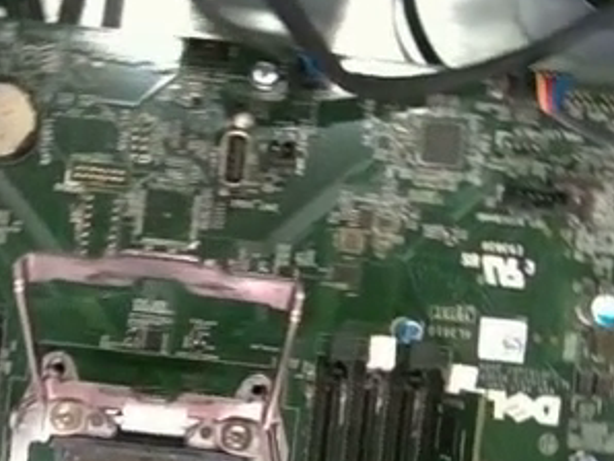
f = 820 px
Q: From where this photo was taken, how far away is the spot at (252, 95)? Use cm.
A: about 23.6 cm
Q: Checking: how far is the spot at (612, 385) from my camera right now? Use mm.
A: about 240 mm
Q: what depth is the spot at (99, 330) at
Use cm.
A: about 22.2 cm
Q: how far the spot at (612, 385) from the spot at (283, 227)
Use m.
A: about 0.103 m
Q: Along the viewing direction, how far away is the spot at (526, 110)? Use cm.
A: about 24.6 cm
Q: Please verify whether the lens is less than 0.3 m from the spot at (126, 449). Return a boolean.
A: true
